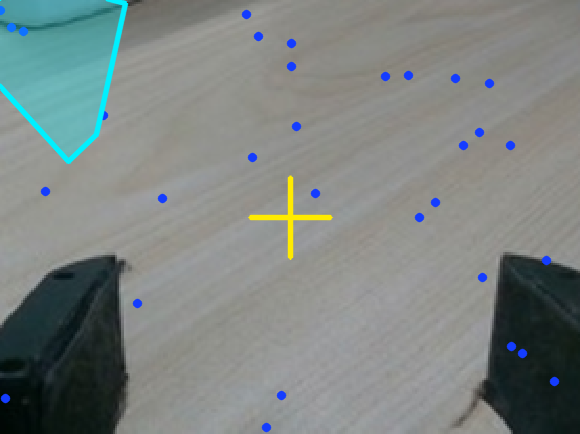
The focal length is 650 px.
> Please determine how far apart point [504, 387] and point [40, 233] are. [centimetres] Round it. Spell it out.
twelve centimetres
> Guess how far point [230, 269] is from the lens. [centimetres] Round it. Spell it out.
sixteen centimetres
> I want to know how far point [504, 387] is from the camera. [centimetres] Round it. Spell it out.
ten centimetres
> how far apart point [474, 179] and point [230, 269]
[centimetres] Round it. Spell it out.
eight centimetres
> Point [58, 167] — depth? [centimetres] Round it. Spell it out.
nineteen centimetres
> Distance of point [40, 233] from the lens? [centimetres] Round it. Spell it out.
seventeen centimetres
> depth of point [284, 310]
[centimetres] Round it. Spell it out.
sixteen centimetres
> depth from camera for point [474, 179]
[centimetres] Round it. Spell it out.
twenty centimetres
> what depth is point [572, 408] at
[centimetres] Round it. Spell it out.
eight centimetres
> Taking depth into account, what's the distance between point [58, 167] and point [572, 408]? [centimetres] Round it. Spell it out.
sixteen centimetres
